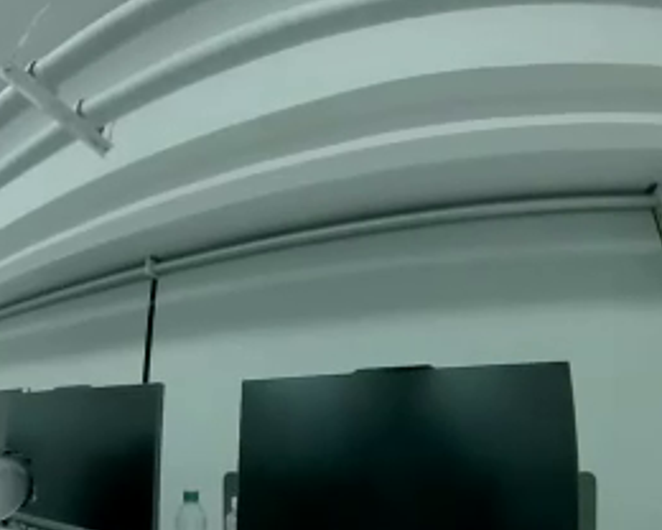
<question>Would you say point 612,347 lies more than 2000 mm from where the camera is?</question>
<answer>No</answer>
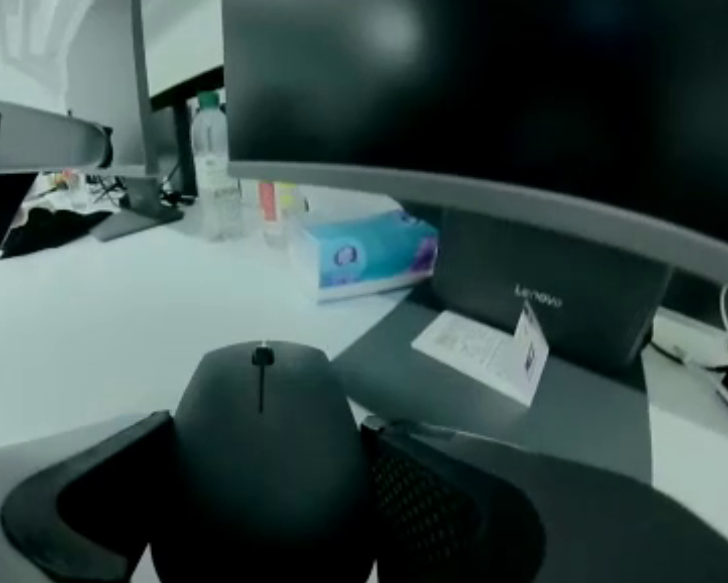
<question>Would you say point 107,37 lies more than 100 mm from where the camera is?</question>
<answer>Yes</answer>
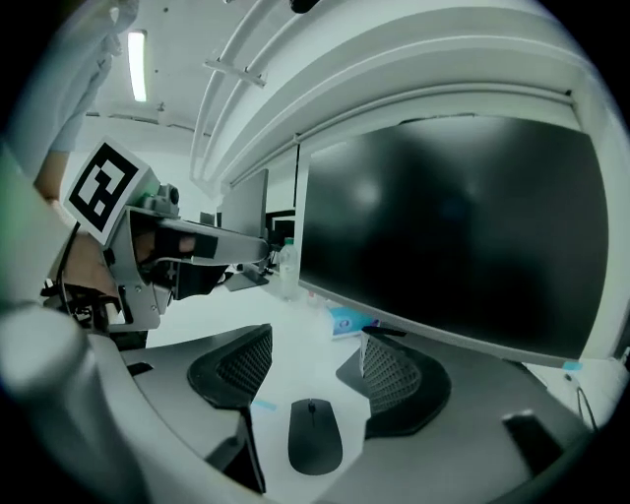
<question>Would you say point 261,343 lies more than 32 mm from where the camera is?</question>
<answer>Yes</answer>
